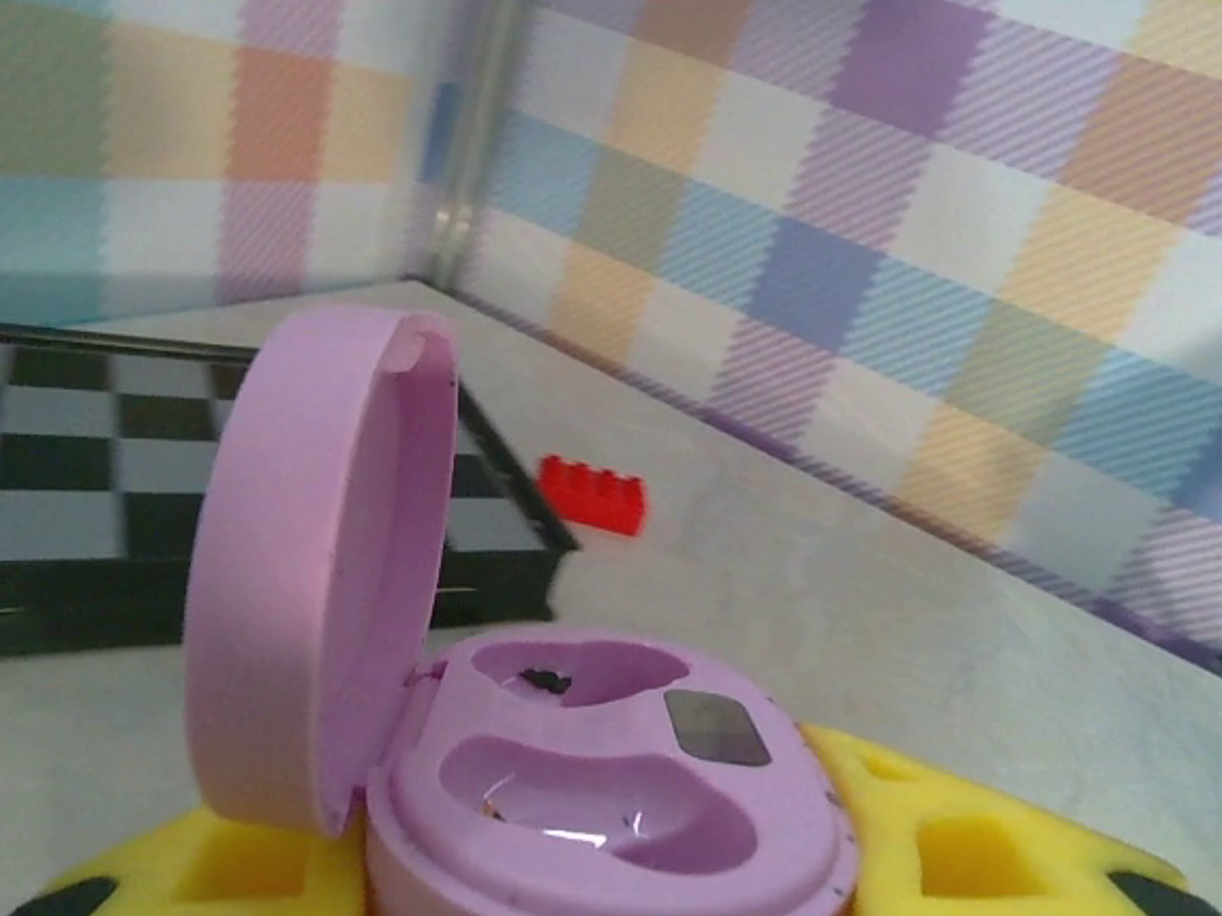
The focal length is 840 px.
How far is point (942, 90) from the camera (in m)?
0.61
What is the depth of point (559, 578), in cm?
41.9
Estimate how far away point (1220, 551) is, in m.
0.61
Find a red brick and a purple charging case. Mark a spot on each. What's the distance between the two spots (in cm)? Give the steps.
Red brick: at (593, 495), depth ≈ 47.0 cm
Purple charging case: at (613, 790), depth ≈ 7.0 cm
Gap in the image plane ≈ 1.3 cm
Depth gap = 47.0 - 7.0 = 40.0 cm
Distance = sqrt(gap in the image plane^2 + depth gap^2) = sqrt(1.3^2 + 40.0^2) = 40.0 cm
